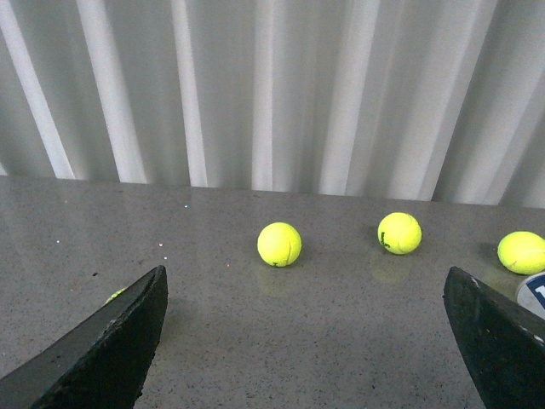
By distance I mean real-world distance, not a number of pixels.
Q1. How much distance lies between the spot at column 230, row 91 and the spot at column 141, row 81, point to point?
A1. ~17.0 cm

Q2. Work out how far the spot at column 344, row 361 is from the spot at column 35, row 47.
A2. ~71.8 cm

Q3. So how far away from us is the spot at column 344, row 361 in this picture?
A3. ~39.4 cm

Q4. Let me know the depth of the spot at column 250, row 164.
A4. ~73.3 cm

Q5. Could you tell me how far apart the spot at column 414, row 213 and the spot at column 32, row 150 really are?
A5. ~83.4 cm

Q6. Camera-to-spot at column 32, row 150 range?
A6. ~74.3 cm

